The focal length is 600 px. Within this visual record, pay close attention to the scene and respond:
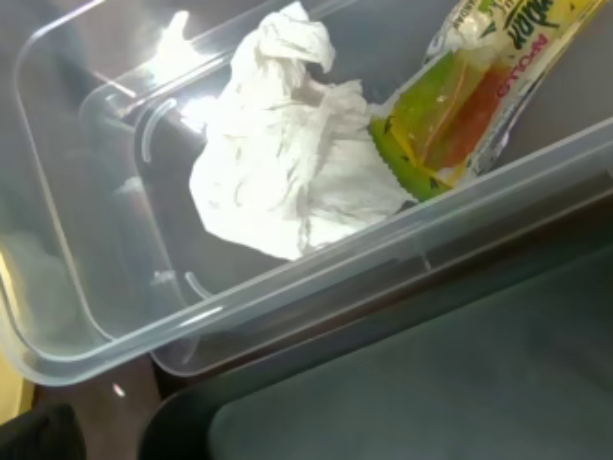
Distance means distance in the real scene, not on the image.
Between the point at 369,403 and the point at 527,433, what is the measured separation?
0.205 ft

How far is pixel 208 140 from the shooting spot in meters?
0.24

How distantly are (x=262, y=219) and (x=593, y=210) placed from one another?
0.13 m

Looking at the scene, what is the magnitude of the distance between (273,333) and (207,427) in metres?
0.05

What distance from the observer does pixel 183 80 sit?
278mm

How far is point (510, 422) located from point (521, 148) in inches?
4.35

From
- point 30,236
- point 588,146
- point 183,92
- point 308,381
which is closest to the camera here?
point 588,146

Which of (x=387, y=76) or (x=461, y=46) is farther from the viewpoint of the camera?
(x=387, y=76)

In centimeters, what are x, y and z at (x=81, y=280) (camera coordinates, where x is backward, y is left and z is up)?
(-20.5, 7.3, -1.7)

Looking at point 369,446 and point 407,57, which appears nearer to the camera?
point 369,446

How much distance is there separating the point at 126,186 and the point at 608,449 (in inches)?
8.97

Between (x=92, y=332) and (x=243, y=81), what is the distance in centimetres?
10.7

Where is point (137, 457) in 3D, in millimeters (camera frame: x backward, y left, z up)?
(-228, 62, -85)

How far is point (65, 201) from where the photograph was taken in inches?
8.62

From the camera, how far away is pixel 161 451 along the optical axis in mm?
234

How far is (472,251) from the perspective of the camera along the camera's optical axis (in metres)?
0.24

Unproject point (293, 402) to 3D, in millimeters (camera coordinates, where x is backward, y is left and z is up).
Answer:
(-246, 5, -70)

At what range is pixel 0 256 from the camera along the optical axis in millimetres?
176

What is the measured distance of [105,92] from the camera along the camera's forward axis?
28.0 cm

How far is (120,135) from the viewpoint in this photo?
0.28 m

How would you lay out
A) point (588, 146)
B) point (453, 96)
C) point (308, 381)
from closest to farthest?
point (588, 146) < point (453, 96) < point (308, 381)

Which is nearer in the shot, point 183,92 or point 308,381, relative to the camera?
point 308,381

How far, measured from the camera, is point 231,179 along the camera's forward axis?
23.6 centimetres
